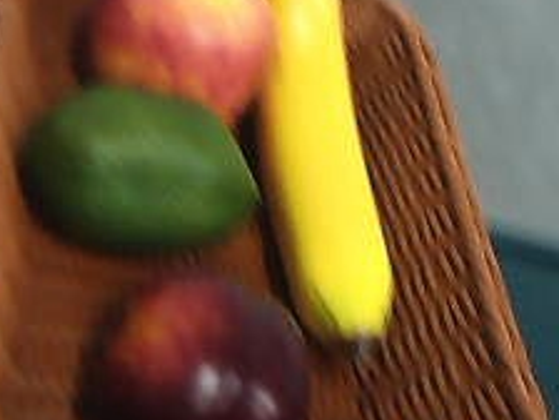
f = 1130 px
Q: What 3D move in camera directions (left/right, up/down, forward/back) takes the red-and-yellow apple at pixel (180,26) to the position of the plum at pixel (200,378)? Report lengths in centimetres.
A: 1.2 centimetres to the right, 11.5 centimetres down, 8.5 centimetres back
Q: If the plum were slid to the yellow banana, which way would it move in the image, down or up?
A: up
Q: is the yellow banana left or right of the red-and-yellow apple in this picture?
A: right
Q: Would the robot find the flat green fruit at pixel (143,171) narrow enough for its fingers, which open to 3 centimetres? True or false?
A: false
